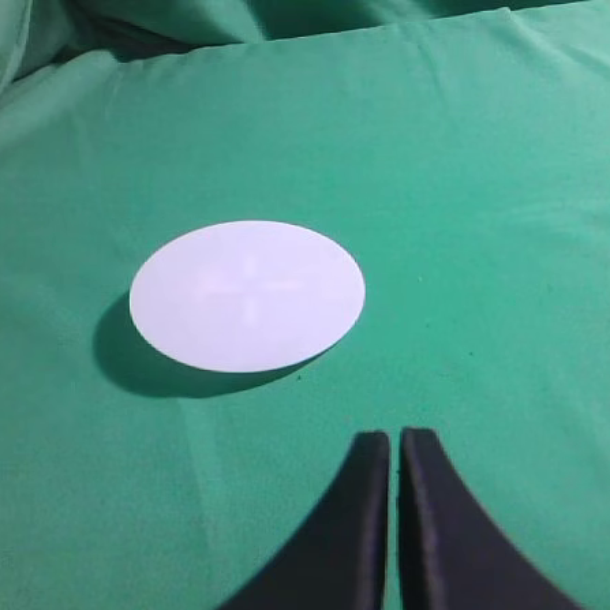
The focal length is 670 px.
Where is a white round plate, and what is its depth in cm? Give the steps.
Position in the image: (246, 295)
Edge pixels: (130, 296), (365, 296)
Size in the image = 365 - 130 = 235 px
Physical size ≈ 11.8 cm
Distance = focal length * physical size / size in the image = 670 * 11.8 / 235 = 33.6 cm
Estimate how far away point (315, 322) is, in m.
0.330
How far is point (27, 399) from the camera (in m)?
0.309
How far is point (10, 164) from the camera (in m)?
0.496
